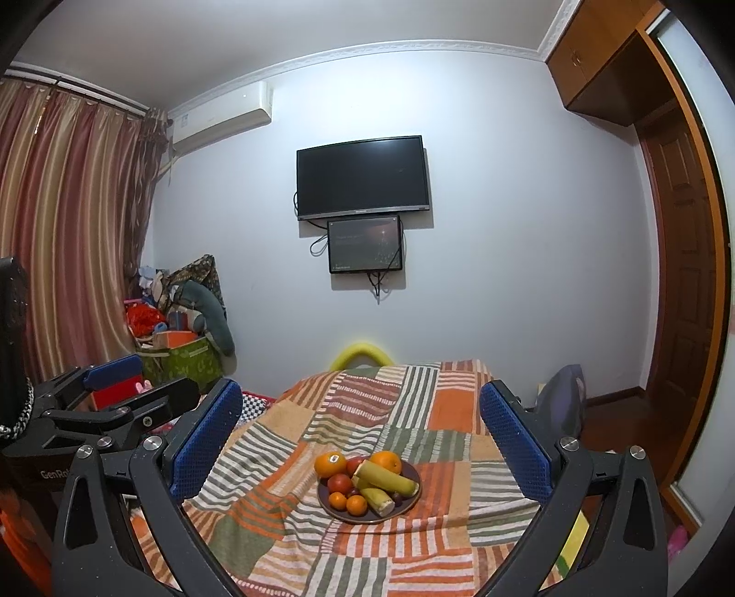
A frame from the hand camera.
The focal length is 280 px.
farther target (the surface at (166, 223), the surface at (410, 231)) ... The surface at (166, 223)
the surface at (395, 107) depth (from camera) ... 1.42 metres
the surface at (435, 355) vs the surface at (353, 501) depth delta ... 1.17 metres
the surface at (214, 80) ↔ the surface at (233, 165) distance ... 0.86 metres
